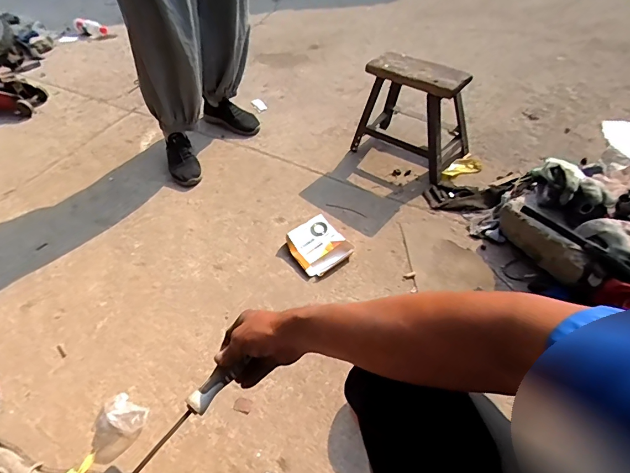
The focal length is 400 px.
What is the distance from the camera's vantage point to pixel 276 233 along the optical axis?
1059mm

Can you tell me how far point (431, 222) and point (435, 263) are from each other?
0.411 feet

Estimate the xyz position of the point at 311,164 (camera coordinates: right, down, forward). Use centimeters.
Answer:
(-0.9, -21.8, 121.4)

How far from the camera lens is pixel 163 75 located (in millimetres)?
1044

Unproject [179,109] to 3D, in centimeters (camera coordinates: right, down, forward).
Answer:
(-38.1, -35.8, 113.0)

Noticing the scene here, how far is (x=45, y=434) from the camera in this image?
75.3cm

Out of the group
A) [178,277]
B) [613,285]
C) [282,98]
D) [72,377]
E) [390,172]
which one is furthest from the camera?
[282,98]

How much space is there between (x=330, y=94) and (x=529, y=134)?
0.654 metres

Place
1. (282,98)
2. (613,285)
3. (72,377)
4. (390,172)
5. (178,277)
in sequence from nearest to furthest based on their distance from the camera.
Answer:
(613,285) → (72,377) → (178,277) → (390,172) → (282,98)

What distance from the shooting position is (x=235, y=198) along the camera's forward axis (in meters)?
1.147

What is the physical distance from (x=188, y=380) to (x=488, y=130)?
1043 mm

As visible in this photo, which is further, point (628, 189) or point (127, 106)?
point (127, 106)

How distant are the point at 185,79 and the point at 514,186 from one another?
2.909 feet

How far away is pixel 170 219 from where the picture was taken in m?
1.109

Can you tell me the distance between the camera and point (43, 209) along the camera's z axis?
1.154m

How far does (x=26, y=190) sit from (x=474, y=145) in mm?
1338

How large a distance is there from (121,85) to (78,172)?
487 mm

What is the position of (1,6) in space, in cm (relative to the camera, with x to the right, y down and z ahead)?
(-154.5, -113.4, 198.3)

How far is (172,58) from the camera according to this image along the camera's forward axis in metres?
1.010

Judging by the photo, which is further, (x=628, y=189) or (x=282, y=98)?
(x=282, y=98)

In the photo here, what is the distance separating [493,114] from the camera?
1210mm

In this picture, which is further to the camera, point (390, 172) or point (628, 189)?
point (390, 172)

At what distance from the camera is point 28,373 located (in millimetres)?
839
